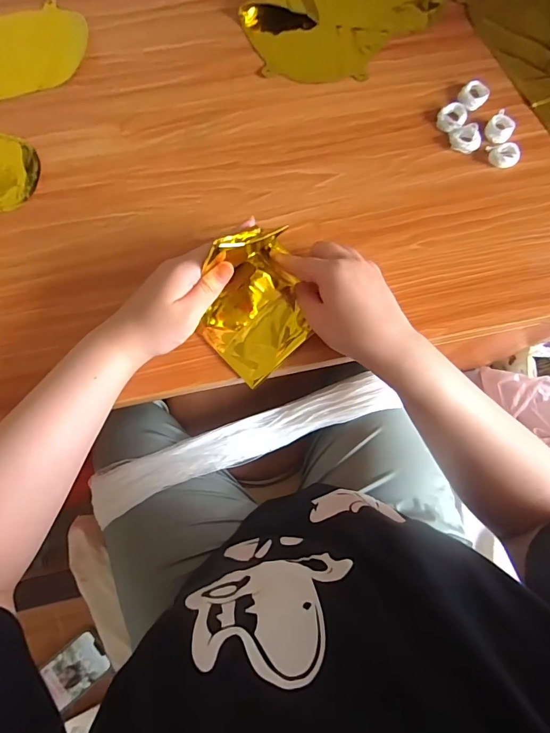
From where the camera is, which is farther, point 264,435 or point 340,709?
point 264,435

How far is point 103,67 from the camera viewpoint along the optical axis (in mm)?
470

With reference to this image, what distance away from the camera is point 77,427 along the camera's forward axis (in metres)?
0.34

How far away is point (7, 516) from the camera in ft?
1.00

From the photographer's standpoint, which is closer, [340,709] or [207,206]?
[340,709]

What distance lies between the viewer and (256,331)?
394 mm

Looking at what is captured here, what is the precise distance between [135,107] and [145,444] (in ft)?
1.38

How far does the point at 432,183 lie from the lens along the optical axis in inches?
17.21

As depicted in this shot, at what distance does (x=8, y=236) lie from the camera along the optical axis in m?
0.41

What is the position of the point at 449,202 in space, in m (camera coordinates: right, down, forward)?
(0.184, -0.172, 0.431)

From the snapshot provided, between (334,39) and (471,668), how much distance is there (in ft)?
1.97

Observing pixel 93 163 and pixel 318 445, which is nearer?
pixel 93 163

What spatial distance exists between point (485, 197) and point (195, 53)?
0.37m

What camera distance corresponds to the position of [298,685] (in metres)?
0.23

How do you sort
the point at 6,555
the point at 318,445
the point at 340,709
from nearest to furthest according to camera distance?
the point at 340,709
the point at 6,555
the point at 318,445

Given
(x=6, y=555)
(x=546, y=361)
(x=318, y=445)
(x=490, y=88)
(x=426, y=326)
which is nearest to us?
(x=6, y=555)

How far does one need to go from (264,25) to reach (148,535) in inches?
24.72

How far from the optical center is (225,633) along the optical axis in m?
0.27

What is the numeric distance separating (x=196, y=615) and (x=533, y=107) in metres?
0.60

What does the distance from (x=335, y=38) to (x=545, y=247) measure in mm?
339

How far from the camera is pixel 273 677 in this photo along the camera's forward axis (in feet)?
0.77

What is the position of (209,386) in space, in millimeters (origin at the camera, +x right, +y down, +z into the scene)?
(-63, 20, 393)

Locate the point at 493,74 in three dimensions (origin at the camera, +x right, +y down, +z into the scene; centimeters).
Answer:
(24.8, -33.1, 46.4)
